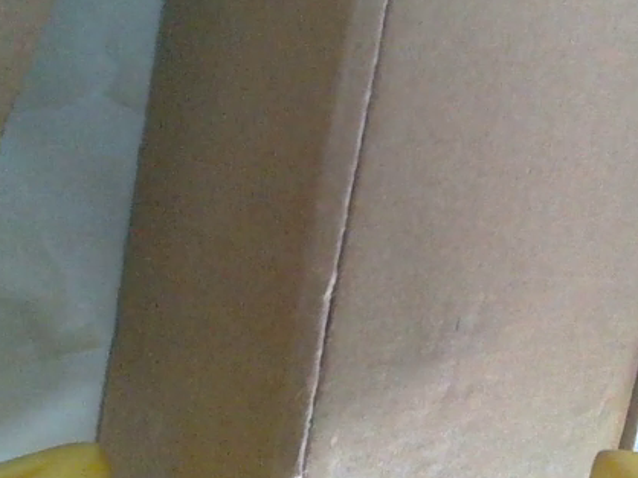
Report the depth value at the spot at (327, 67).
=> 7.9 centimeters
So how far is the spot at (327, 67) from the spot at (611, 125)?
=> 8.8 centimeters
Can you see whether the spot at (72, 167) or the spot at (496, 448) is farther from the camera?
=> the spot at (496, 448)
